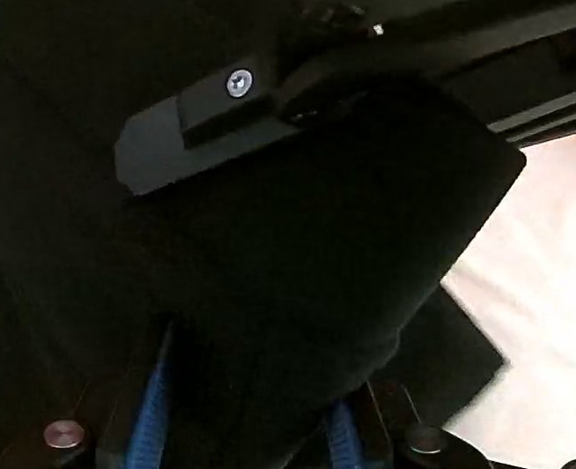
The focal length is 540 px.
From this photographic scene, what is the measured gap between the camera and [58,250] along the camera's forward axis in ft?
0.429

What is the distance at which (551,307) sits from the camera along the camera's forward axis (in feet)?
0.955

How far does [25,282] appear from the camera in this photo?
136 mm

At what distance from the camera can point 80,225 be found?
128mm

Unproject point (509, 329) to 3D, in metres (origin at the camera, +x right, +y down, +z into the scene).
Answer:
(0.122, 0.053, 0.279)

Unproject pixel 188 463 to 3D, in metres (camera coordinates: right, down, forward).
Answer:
(-0.022, 0.054, 0.118)

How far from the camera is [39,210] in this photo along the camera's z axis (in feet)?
0.434

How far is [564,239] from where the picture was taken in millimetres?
320

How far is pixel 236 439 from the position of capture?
11.4 cm

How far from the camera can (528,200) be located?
1.094ft

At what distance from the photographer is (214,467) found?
0.383 feet
